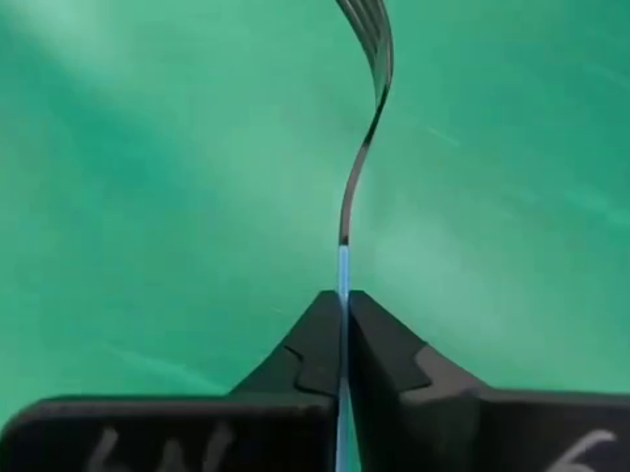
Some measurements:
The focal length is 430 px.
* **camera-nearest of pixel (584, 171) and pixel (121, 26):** pixel (584, 171)
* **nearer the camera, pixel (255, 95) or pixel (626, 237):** pixel (626, 237)
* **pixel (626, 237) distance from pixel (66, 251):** 198 mm
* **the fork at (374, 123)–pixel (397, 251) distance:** 49 mm
